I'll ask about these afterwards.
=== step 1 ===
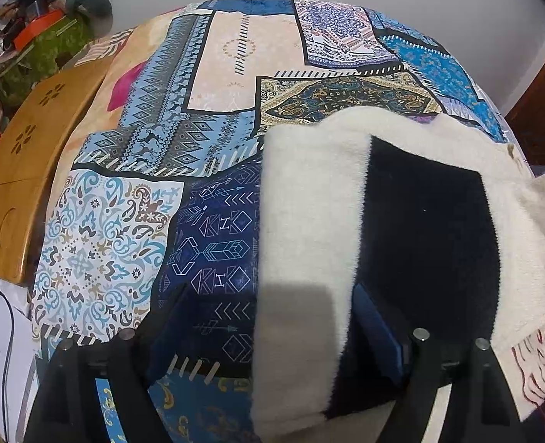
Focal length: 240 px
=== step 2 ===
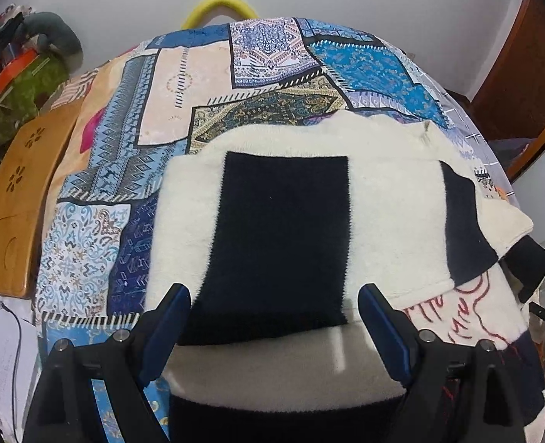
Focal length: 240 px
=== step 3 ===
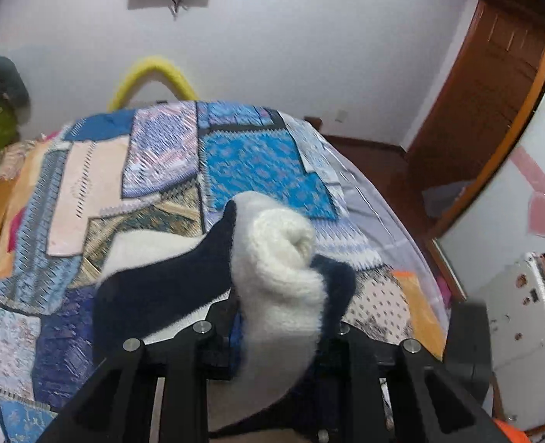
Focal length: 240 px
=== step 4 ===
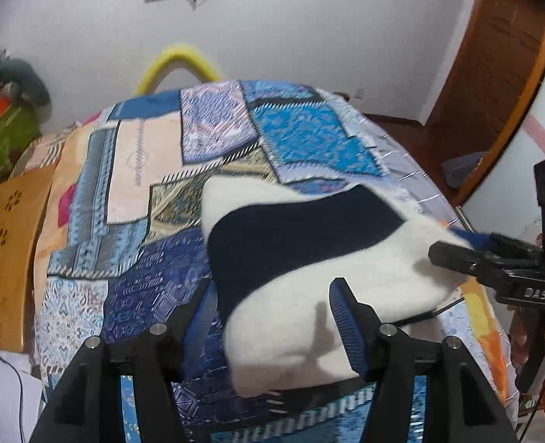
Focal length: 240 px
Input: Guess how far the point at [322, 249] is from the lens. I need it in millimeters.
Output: Roughly 193 mm.
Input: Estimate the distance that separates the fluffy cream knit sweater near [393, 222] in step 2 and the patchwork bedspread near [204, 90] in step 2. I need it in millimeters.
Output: Roughly 392 mm.
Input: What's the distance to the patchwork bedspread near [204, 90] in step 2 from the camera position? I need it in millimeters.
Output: Roughly 379 mm.
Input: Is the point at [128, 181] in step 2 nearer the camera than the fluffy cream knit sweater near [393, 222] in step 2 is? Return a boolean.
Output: False
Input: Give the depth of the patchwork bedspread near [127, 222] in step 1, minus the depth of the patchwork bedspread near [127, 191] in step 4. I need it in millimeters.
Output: -249 mm.
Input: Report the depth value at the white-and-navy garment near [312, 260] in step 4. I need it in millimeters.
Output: Roughly 183 mm.
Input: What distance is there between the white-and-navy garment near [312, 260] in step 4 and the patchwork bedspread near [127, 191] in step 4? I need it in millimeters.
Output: Roughly 408 mm.
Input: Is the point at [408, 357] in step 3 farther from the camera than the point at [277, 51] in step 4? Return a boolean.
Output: False
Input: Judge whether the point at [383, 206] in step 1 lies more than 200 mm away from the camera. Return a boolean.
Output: False
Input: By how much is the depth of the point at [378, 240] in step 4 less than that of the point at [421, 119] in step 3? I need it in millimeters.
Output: 1514 mm.
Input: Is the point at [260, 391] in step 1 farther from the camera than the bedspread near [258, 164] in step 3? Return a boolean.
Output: False
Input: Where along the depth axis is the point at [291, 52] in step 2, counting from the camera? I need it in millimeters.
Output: Roughly 421 mm.
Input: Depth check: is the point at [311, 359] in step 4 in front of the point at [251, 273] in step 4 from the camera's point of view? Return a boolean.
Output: True
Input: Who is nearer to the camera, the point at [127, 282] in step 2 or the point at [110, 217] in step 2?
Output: The point at [127, 282] in step 2.
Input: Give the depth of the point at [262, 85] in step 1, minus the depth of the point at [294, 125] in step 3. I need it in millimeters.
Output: -329 mm.
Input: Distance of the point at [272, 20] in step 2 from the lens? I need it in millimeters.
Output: Roughly 438 mm.
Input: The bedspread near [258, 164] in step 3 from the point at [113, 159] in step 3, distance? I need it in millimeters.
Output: Roughly 331 mm.
